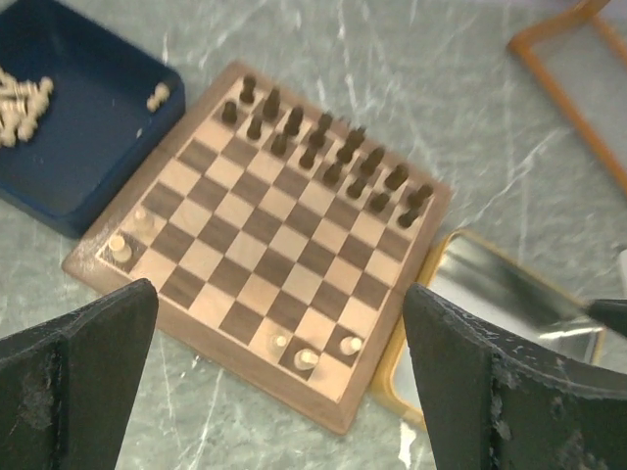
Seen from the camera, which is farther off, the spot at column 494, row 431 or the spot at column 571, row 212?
the spot at column 571, row 212
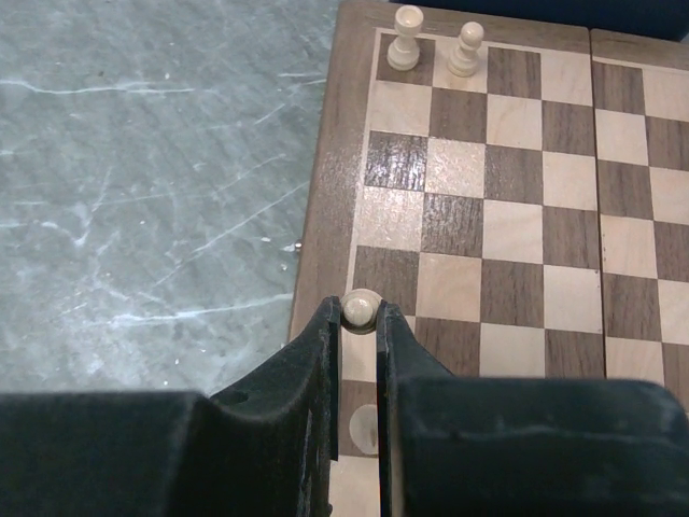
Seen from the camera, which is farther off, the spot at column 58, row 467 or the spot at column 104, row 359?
the spot at column 104, row 359
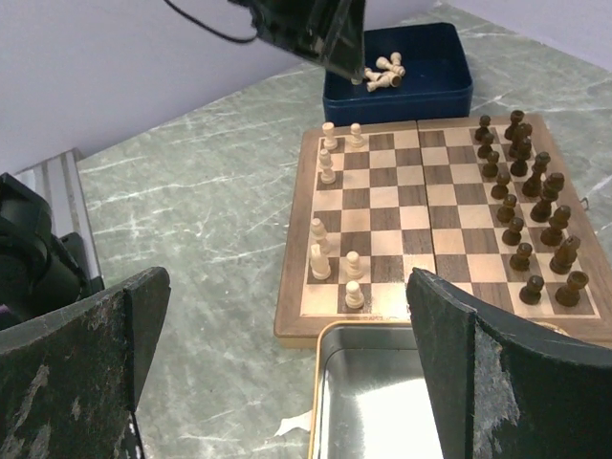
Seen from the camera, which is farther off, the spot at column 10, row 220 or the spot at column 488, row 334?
the spot at column 10, row 220
